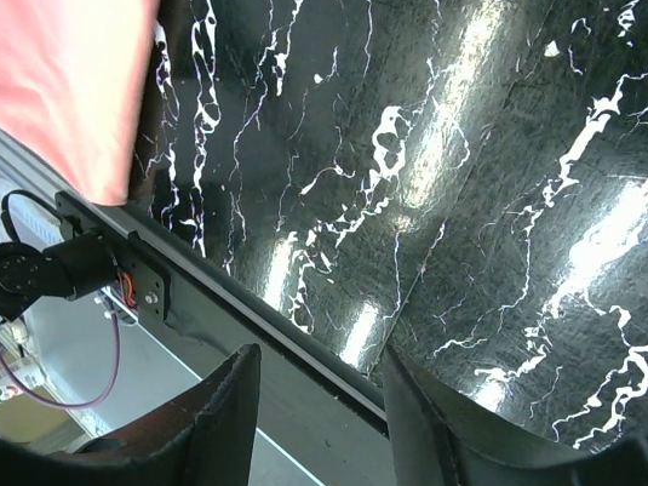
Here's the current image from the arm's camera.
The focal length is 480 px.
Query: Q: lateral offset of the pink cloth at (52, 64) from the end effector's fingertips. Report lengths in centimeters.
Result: left 23.8cm
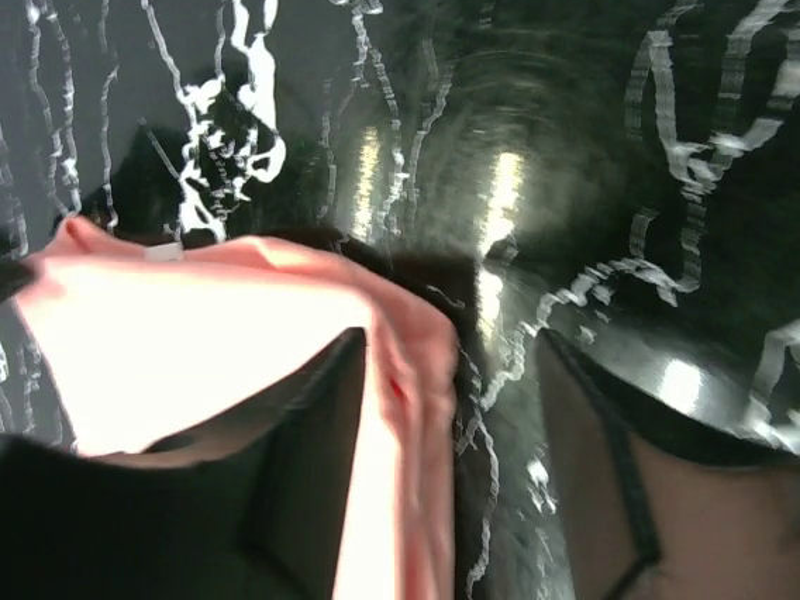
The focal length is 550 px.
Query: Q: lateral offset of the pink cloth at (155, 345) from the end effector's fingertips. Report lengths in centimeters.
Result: left 12.9cm
